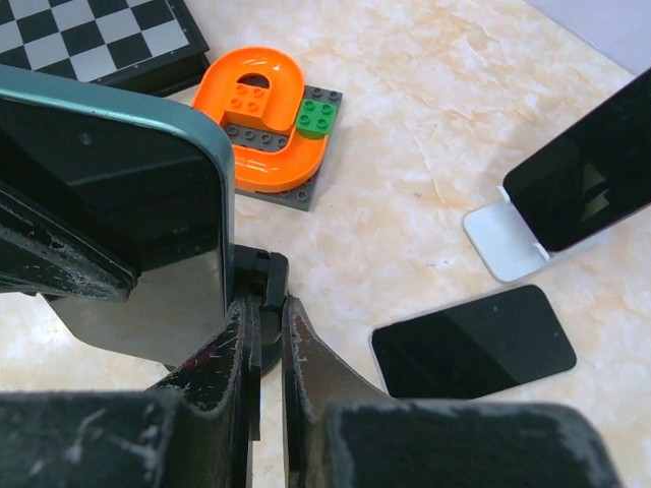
Tell me which of the spot at pixel (138, 317) and the spot at pixel (626, 268) is more distant from the lens.

spot at pixel (626, 268)

Which is nearer to us in this shot, the spot at pixel (140, 289) or the spot at pixel (83, 170)?

spot at pixel (83, 170)

What is the distance between the camera and the spot at pixel (331, 379), in millimetres? Leave out the unit.

80

Where along the depth axis is the spot at pixel (6, 71), counting from the camera, in millimetres? Leave out the unit.

76

Please estimate how far the spot at pixel (331, 379) lies from the spot at pixel (6, 71). Give it in millimetres. Leave out the unit.

83

